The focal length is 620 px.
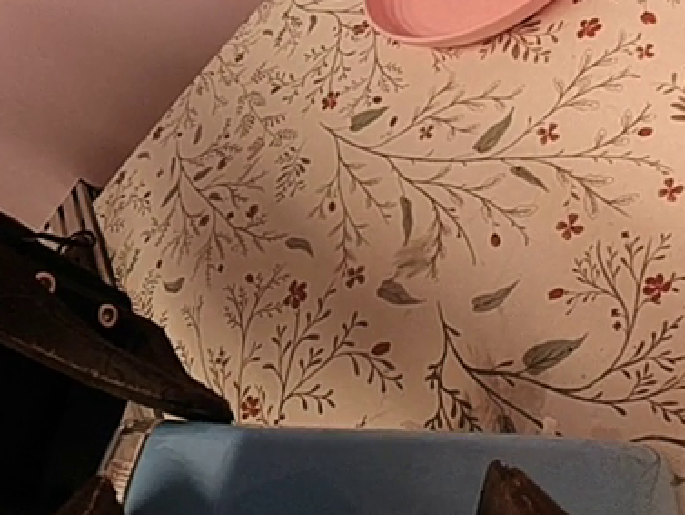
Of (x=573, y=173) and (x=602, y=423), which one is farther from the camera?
(x=573, y=173)

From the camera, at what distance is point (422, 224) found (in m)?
0.36

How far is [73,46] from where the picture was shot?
62.8 centimetres

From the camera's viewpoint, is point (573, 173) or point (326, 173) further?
point (326, 173)

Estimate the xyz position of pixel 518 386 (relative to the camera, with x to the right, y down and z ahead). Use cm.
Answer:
(8.2, 6.1, 28.0)

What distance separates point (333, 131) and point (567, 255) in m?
0.22

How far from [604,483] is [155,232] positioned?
1.504ft

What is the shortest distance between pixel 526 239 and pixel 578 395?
0.293 feet

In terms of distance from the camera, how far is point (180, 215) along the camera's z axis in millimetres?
528

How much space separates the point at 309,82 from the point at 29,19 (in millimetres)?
349

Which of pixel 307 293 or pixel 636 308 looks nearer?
pixel 636 308

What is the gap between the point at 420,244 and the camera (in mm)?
353

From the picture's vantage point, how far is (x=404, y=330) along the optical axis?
0.33m

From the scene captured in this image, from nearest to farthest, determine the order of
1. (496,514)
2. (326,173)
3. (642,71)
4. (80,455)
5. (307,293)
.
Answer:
(496,514), (80,455), (642,71), (307,293), (326,173)

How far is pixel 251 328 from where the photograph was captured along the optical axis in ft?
1.33

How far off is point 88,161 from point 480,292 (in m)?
0.57

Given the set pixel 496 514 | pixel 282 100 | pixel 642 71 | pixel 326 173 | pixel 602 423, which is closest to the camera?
pixel 496 514

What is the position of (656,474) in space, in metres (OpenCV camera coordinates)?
(0.118, 0.083, 0.205)

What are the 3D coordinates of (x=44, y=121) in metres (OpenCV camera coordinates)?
(-0.350, -0.155, 0.658)

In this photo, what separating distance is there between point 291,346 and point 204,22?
47.5 centimetres

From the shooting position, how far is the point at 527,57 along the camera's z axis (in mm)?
364

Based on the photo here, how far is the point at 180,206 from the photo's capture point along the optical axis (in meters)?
0.53

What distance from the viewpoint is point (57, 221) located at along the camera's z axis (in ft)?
2.31
